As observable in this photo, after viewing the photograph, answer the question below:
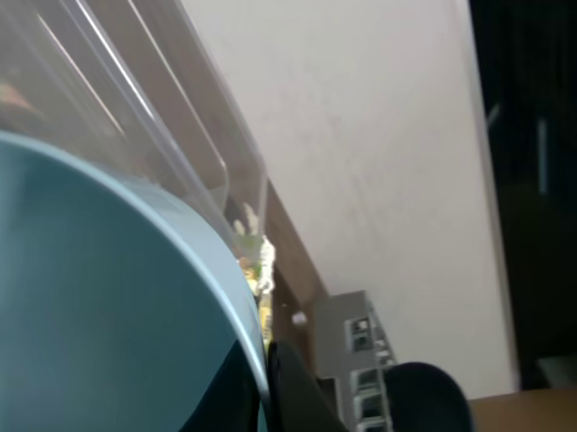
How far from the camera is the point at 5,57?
233 millimetres

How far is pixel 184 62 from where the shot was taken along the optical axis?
515 mm

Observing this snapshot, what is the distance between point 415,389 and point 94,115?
1.972 ft

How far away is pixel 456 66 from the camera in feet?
2.023

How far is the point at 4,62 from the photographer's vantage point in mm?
231

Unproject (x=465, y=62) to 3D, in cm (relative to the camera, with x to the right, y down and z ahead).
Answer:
(26.3, -23.0, 61.4)

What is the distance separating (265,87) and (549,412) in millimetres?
1105

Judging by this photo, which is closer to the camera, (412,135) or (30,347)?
(30,347)

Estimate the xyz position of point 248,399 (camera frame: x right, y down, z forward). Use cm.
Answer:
(-0.7, 3.0, 6.5)

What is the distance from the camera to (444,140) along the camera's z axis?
27.18 inches

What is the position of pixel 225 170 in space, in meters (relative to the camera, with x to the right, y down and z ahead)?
(-0.085, -0.060, 0.535)

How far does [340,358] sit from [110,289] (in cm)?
58.3

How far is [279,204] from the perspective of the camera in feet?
2.461

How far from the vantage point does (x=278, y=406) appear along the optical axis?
6.4 centimetres

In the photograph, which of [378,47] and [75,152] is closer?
[75,152]

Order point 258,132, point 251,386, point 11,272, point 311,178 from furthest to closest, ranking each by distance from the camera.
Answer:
point 311,178 > point 258,132 > point 11,272 > point 251,386

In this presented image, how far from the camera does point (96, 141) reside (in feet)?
0.968

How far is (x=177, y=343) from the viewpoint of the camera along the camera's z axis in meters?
0.118

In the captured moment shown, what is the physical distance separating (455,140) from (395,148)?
99mm

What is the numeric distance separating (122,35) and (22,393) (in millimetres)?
362

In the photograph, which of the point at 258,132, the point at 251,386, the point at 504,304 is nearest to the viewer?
the point at 251,386

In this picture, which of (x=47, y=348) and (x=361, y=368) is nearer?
(x=47, y=348)

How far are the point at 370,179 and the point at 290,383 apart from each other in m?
0.686
